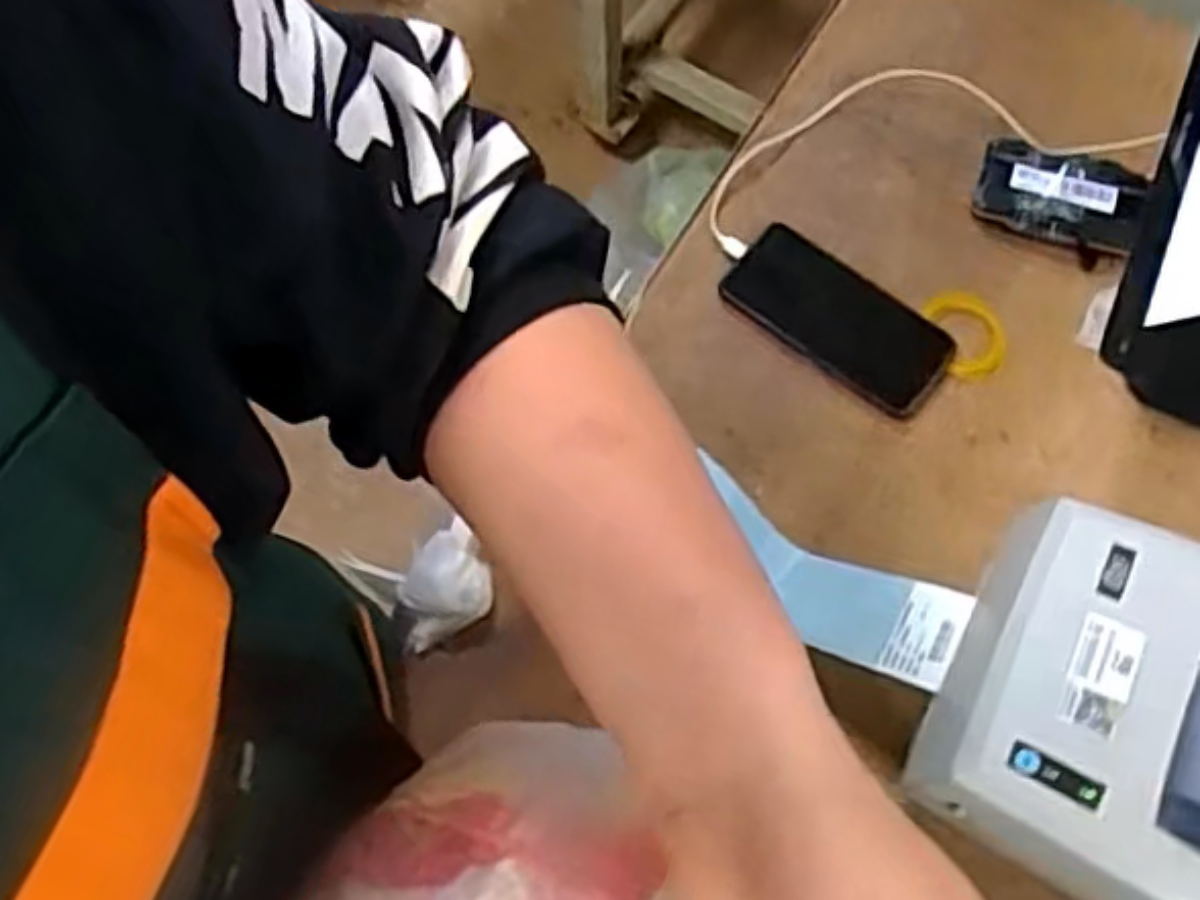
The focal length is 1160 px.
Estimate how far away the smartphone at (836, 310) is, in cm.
82.0
